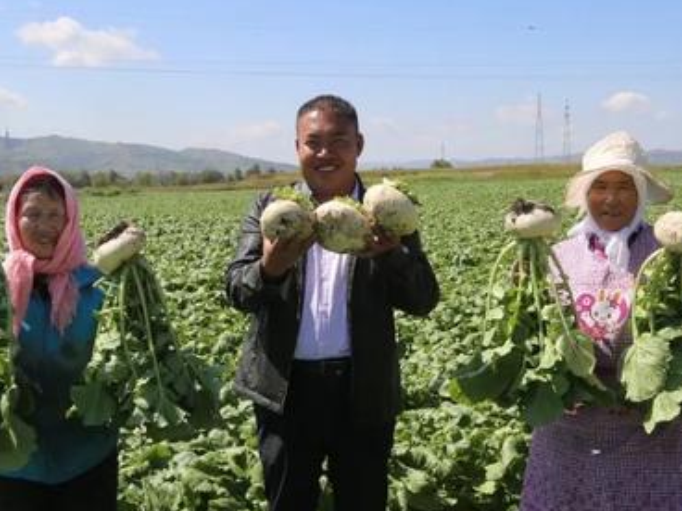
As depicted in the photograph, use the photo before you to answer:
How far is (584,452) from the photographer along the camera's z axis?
311 centimetres

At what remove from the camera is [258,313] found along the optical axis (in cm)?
305

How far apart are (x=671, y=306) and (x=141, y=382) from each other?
1828 mm

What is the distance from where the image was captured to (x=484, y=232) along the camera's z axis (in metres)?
19.9

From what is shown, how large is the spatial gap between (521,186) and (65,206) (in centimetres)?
5032

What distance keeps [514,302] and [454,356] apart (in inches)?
173

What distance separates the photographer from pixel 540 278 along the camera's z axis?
115 inches

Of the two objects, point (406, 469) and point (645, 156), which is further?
point (406, 469)

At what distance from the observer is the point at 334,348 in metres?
3.03

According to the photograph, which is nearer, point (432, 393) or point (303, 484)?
point (303, 484)

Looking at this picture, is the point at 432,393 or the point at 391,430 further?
the point at 432,393

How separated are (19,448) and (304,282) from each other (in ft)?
3.53

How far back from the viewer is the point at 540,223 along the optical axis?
9.31ft

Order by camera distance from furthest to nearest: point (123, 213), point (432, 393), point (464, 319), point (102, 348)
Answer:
point (123, 213) → point (464, 319) → point (432, 393) → point (102, 348)

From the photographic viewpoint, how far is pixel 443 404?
561cm

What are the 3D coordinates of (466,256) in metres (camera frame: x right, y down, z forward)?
(2.22, 0.02, 15.02)

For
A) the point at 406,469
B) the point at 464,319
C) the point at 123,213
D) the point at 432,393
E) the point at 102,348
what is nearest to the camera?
the point at 102,348

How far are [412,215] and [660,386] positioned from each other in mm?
976

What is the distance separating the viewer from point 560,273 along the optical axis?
2968mm

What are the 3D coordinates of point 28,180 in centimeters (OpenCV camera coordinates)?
(-104, -25, 286)

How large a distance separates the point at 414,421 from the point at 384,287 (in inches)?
92.0

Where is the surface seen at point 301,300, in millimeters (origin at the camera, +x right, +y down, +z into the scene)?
(-141, 162, 3020)

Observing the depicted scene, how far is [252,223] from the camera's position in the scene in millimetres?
3133
